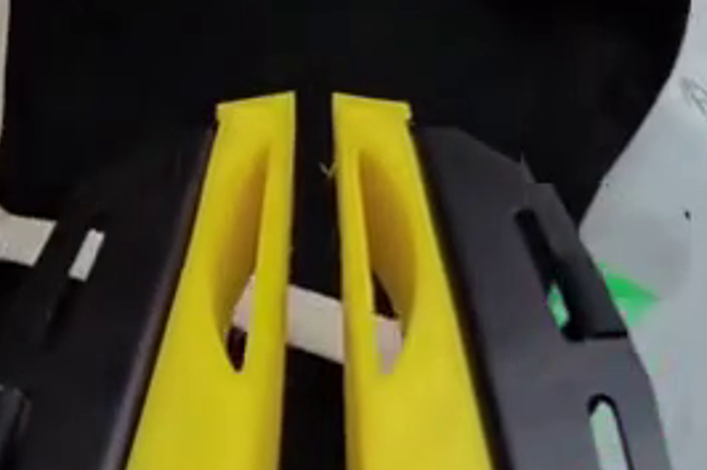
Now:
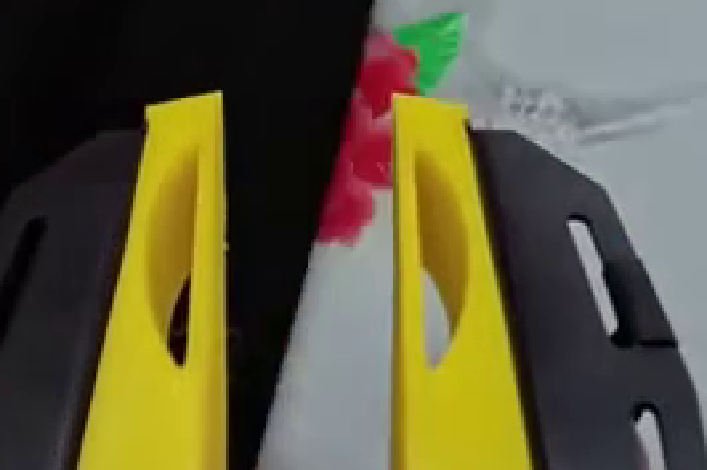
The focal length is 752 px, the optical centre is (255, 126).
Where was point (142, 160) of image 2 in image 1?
moved
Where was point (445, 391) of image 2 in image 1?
moved
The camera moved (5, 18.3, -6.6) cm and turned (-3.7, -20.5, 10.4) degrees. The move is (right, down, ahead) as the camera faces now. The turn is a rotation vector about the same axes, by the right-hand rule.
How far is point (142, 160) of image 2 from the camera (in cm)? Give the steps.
Match in image 1: it moved, so can't triangulate
Depth by eye ≈ 10.2 cm
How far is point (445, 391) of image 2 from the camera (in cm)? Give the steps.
Match in image 1: it moved, so can't triangulate
Depth by eye ≈ 7.1 cm
